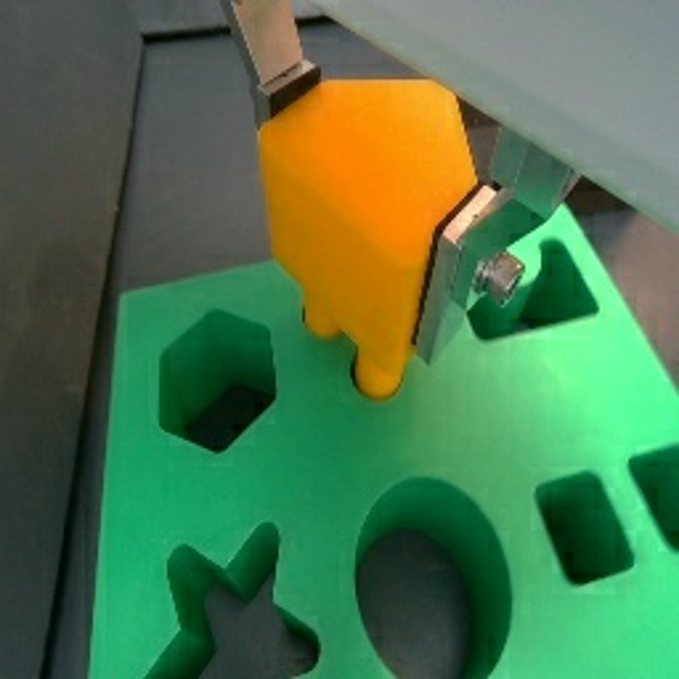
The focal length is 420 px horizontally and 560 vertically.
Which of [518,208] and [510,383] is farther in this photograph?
[510,383]

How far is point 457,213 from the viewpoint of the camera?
118 millimetres

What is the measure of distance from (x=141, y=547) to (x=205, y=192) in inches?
8.12

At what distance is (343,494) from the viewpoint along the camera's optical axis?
15.5 centimetres

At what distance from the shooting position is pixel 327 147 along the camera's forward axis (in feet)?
0.420

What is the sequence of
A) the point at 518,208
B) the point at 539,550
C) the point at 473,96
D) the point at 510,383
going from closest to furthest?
the point at 473,96 → the point at 518,208 → the point at 539,550 → the point at 510,383

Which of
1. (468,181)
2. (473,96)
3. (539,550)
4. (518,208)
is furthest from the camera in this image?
(539,550)

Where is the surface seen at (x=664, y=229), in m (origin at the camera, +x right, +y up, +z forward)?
(0.233, 0.059, 0.288)

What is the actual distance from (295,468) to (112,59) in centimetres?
31.2

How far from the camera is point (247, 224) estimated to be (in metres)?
0.285

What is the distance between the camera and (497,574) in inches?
5.99

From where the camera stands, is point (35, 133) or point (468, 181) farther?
point (35, 133)

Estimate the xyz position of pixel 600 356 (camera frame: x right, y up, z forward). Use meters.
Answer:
(0.119, -0.005, 0.182)

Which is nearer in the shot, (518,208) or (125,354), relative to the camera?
(518,208)

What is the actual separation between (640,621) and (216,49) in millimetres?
428

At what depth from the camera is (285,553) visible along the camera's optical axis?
146 millimetres

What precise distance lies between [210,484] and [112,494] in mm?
37

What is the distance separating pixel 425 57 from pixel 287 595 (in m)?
0.126

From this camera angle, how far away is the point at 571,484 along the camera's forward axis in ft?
0.529

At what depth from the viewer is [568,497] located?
16.6 cm

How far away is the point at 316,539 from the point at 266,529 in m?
0.020

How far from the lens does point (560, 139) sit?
66mm

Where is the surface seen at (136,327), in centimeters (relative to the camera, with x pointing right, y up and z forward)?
(-8.9, 0.5, 18.8)
